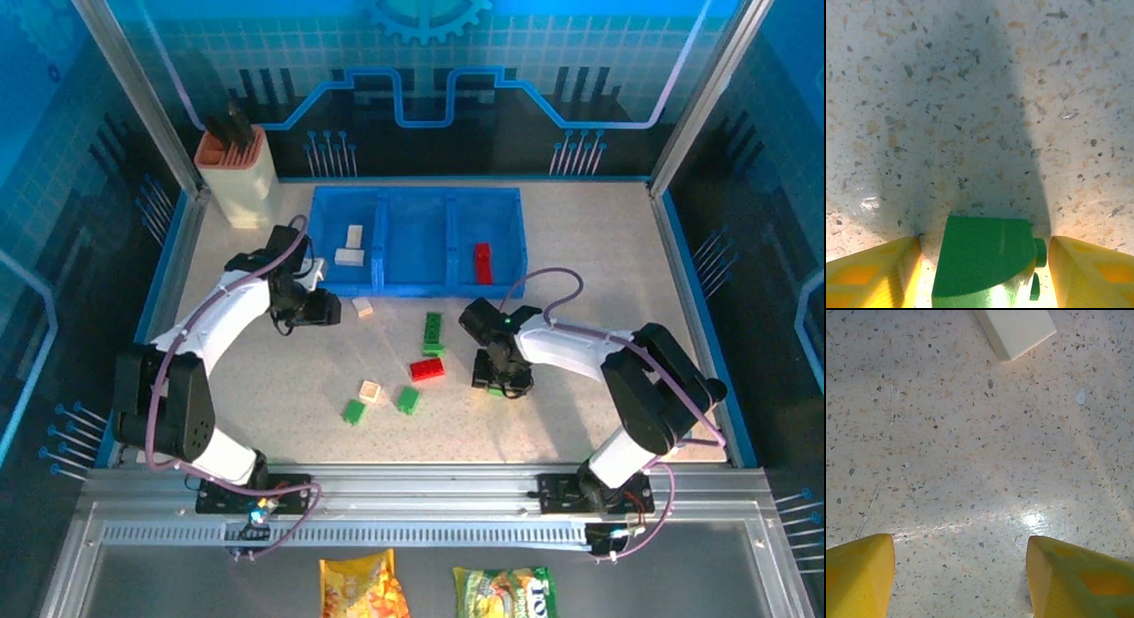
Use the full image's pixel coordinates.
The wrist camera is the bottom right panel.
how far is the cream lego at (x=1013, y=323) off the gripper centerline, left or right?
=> 2.8 cm to the right.
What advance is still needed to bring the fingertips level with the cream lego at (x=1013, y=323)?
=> 10.3 cm.
